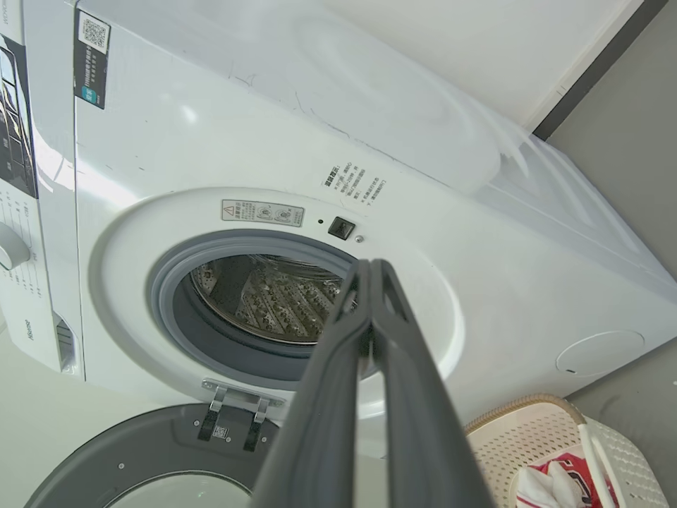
- Depth reading at the surface at (96, 339)? Answer in a sentence.
- The surface at (96, 339) sits about 0.516 metres away.
- At what distance from the camera does the surface at (361, 135) appear? Answer in a sentence.
- The camera is 0.285 metres from the surface at (361, 135).
- Which of the surface at (515, 53) or the surface at (450, 370) is the shorter distance from the camera? Tell me briefly.
- Should be the surface at (450, 370).
- I'd like to know which is nearer the camera: the surface at (170, 117) or the surface at (33, 245). Answer in a sentence.
- It's the surface at (170, 117).
